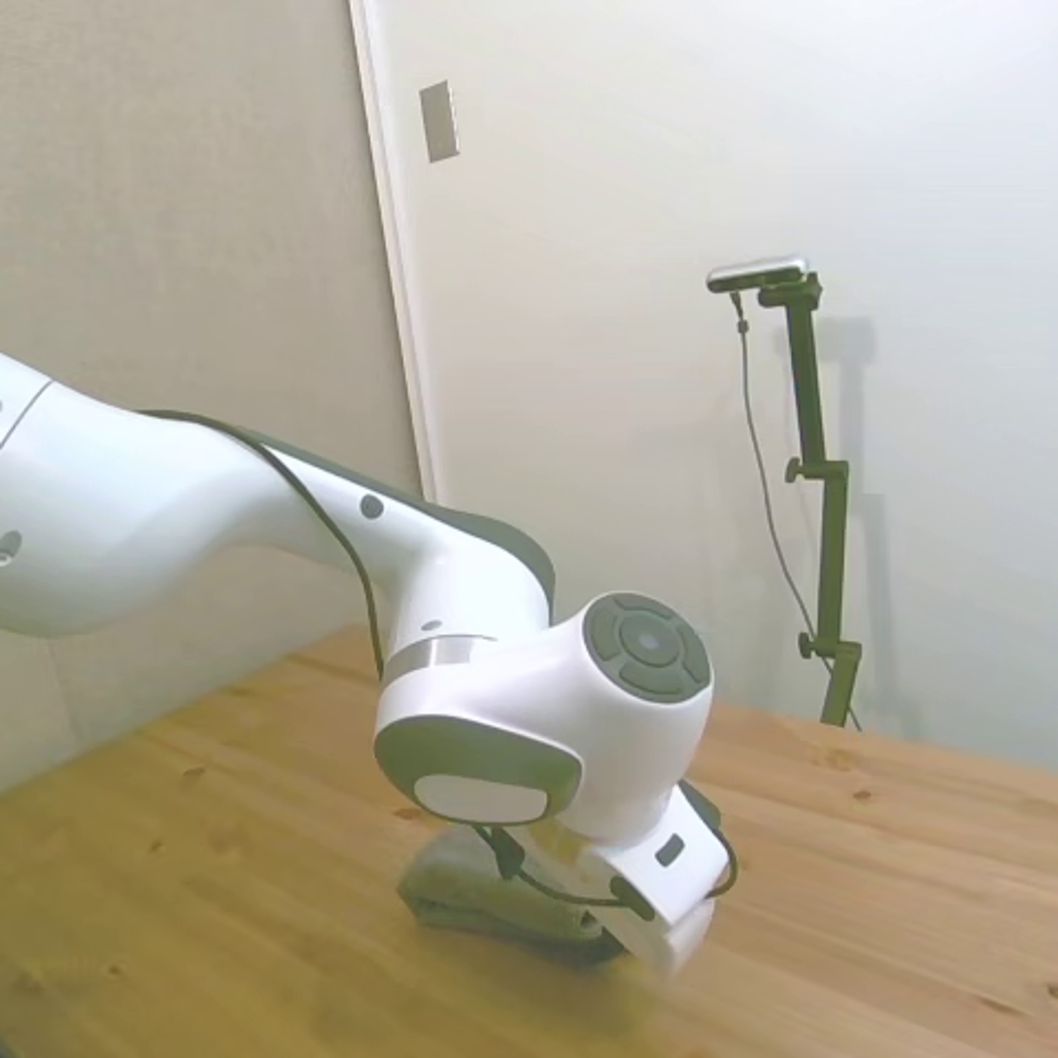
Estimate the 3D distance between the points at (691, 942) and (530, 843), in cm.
12.7
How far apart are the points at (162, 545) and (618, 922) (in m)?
0.386
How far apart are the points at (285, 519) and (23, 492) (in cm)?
15.2
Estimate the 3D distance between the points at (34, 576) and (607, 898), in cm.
40.1
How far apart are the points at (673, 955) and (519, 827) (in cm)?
13.1
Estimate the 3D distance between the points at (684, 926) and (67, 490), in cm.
41.7
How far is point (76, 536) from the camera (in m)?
0.351
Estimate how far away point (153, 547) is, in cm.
37.4
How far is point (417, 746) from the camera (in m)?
0.436
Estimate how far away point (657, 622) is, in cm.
44.5
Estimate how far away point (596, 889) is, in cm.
56.5
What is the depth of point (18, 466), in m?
0.342
